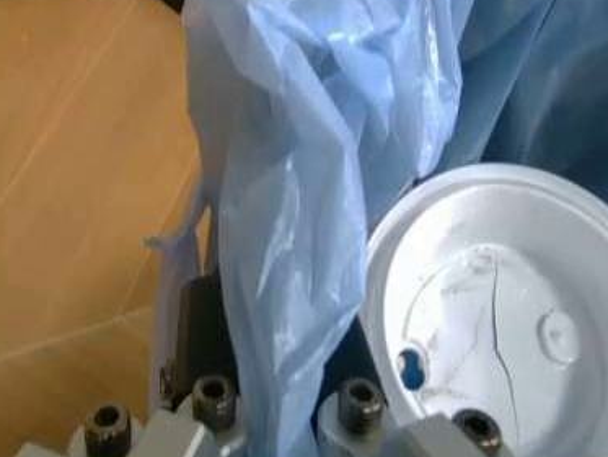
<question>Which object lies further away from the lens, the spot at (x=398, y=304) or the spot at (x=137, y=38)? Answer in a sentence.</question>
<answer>The more distant is the spot at (x=137, y=38).</answer>
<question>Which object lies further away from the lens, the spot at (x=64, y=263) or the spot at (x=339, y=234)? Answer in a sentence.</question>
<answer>The more distant is the spot at (x=64, y=263).</answer>
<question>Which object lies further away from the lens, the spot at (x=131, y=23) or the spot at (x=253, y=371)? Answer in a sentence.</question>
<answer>The more distant is the spot at (x=131, y=23).</answer>
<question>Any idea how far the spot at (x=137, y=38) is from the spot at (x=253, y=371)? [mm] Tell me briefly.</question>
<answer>About 584 mm apart.</answer>
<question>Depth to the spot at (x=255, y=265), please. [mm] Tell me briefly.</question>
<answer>Roughly 86 mm.</answer>
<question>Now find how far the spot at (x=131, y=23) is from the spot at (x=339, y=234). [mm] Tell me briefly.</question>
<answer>About 599 mm apart.</answer>
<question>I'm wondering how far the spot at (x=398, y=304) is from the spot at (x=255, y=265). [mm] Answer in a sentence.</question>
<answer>That's roughly 84 mm.</answer>
